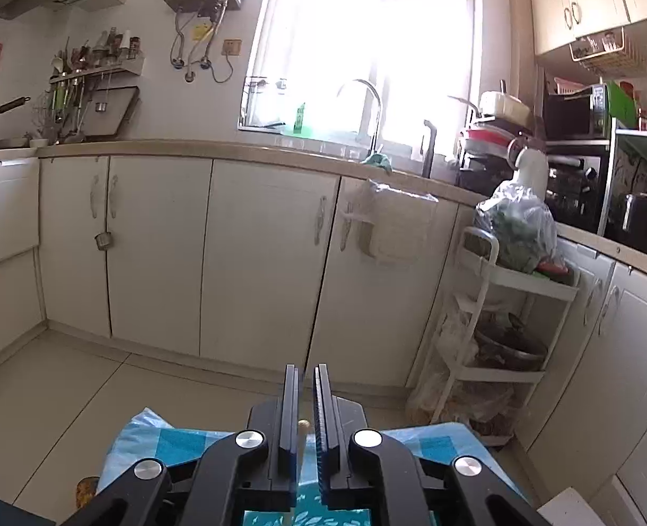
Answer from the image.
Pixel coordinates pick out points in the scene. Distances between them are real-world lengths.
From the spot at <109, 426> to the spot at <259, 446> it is 0.97 m.
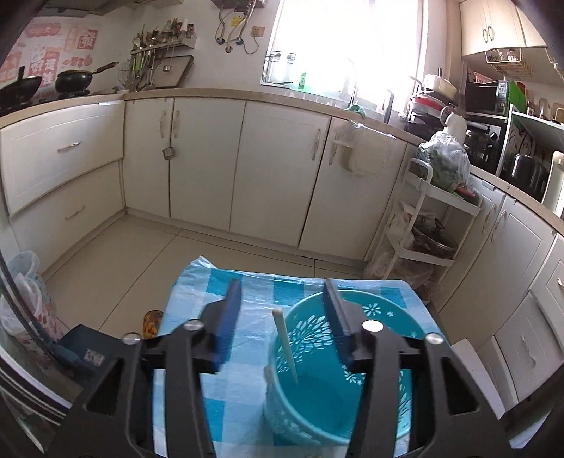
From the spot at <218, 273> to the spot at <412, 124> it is 1.38 m.
